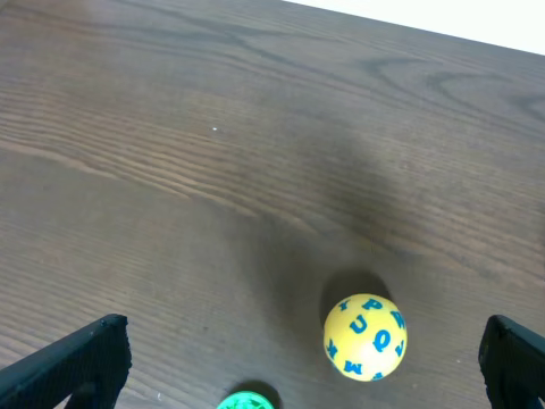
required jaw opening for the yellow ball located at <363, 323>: 6.1 cm
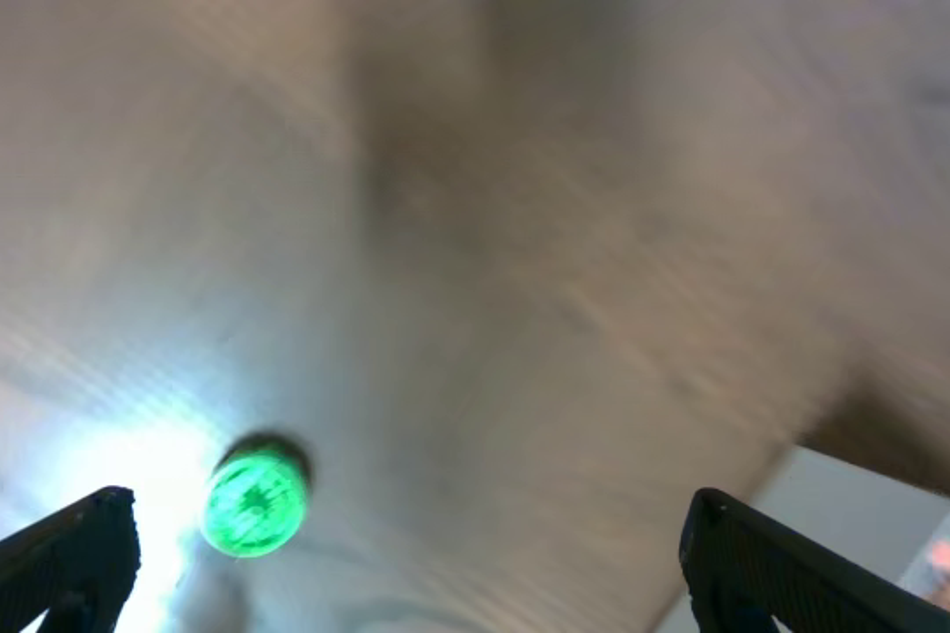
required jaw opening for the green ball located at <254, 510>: 5.1 cm
